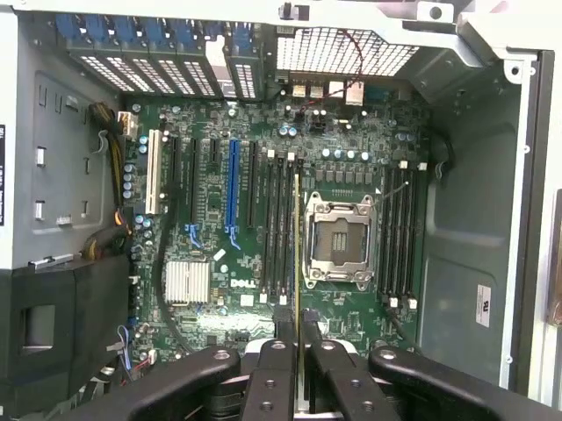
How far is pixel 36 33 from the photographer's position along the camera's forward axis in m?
0.234

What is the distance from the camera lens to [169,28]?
0.791ft

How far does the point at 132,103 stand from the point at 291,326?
0.325m

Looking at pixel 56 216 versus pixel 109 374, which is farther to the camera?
pixel 109 374

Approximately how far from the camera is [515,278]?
227 mm

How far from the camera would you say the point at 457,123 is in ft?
1.050

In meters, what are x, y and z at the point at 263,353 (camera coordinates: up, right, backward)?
(-0.042, -0.005, -0.104)

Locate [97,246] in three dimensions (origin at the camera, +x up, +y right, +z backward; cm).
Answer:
(-2.8, -15.9, -29.9)

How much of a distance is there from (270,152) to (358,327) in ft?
0.696

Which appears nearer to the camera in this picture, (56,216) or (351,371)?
(351,371)

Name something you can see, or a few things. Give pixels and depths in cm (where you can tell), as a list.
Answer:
- empty processor socket [338, 241]: 37.2 cm
- ram [296, 238]

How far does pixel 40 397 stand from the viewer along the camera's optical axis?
0.240 meters

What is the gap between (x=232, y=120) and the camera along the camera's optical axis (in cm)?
36.9

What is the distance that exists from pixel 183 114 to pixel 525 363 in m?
0.364

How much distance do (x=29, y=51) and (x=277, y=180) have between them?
0.229 metres

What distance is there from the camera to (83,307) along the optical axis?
0.875 ft

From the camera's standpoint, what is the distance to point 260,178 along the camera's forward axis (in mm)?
370
